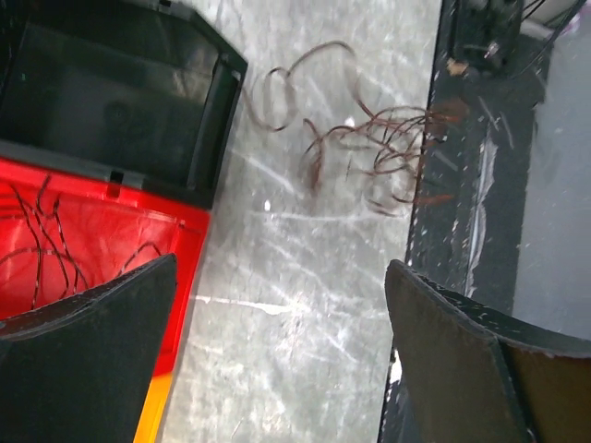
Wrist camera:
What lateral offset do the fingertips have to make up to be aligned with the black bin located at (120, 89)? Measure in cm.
Left: 13.5 cm.

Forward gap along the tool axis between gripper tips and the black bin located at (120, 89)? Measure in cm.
Roughly 18.1 cm.

